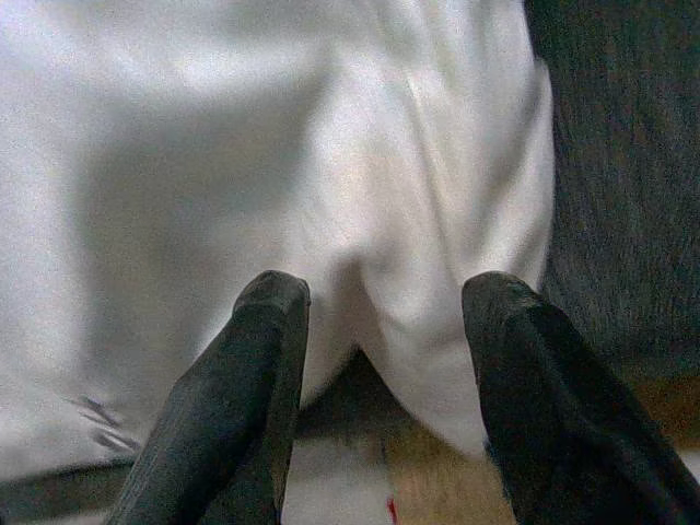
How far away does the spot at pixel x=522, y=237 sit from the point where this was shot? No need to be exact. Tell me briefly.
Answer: About 5 inches from the camera.
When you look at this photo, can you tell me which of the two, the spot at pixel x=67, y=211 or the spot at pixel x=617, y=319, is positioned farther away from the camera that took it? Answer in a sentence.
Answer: That's the spot at pixel x=617, y=319.
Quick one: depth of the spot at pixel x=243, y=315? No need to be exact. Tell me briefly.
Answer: Roughly 3 inches.
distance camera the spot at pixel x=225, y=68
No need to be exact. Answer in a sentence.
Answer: I'd say 4 inches.
